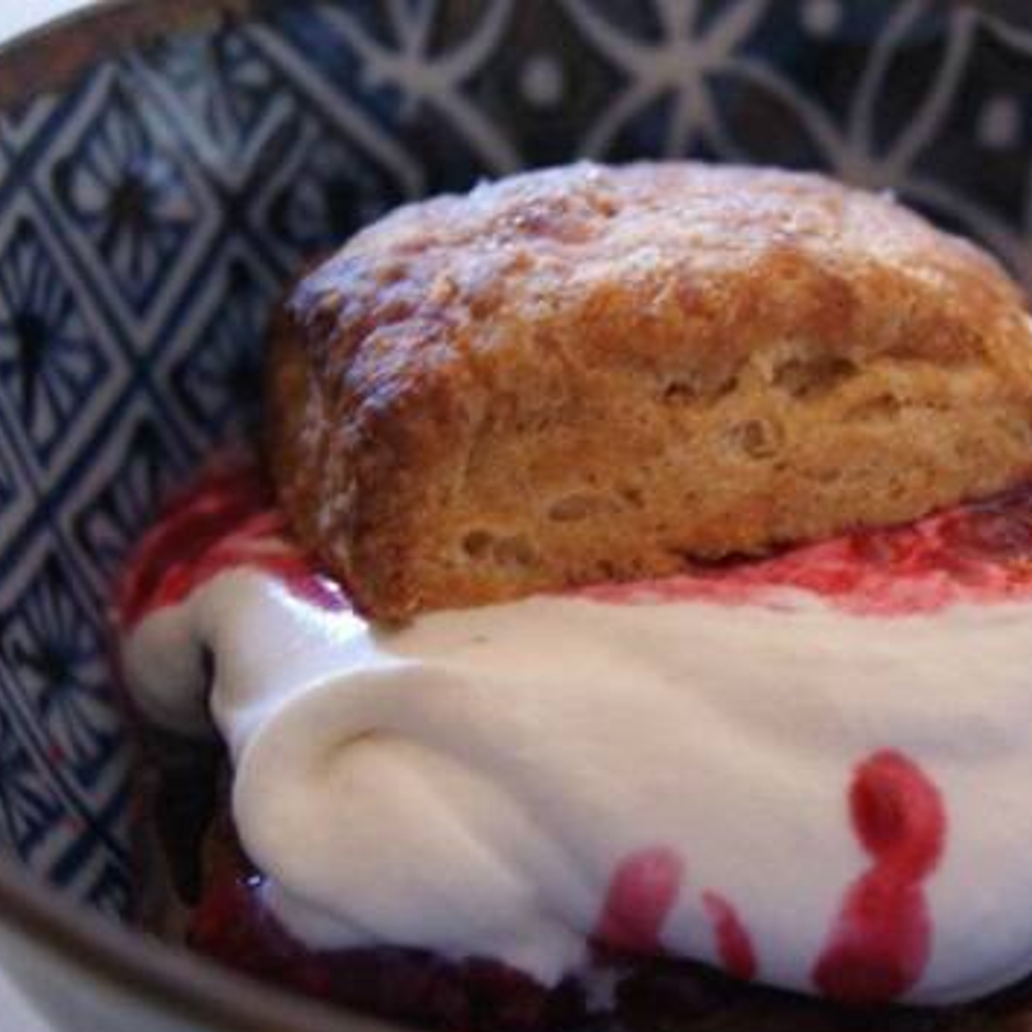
Input: Range to the cream swirl in millimeters? Roughly is fine.
Output: 210
Input: Kindly provide the distance between the golden brown crust seen at (654,383) and the cream swirl seen at (709,768). [millimeters] Roughly is fine.
Output: 32
Input: Does the dessert in bowl seen at (683,610) lie beyond 100 mm of the camera? (Y/N)
Output: Y
Input: Judge whether the sauce drip seen at (887,887) lies more than 100 mm away from the camera. (Y/N)
Output: Y
Input: In this image, is the golden brown crust seen at (654,383) over 100 mm away from the camera? (Y/N)
Output: Y
Input: Which one's further back, the spot at pixel (913,878) or the spot at pixel (158,395)?
Output: spot at pixel (158,395)
